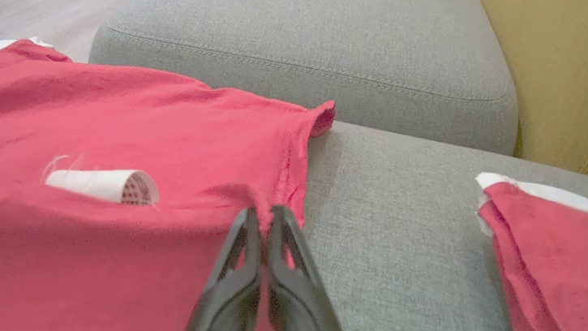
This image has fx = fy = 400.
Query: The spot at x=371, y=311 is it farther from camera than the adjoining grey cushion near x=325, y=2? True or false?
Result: False
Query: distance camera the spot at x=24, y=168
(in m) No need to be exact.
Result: 0.19 m
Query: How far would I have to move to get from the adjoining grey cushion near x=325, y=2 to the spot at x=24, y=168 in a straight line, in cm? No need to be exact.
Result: 46 cm
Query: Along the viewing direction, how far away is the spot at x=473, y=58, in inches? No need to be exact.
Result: 20 in
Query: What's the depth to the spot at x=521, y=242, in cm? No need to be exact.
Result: 16 cm
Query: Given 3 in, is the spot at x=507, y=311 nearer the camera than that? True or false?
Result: False
